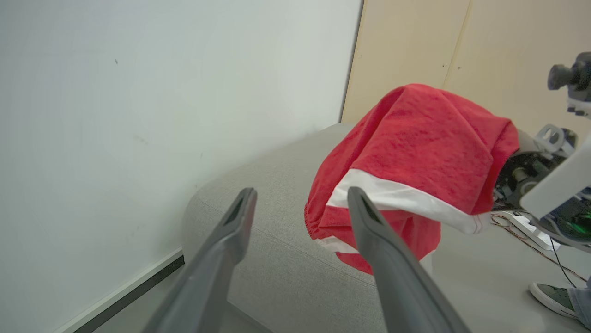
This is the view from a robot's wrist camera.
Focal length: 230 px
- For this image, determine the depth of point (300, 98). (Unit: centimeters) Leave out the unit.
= 112.0
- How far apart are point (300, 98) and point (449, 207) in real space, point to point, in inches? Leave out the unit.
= 41.3
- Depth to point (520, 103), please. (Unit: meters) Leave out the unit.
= 1.116
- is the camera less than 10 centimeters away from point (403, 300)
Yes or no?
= yes
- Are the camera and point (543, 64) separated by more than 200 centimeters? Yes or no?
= no
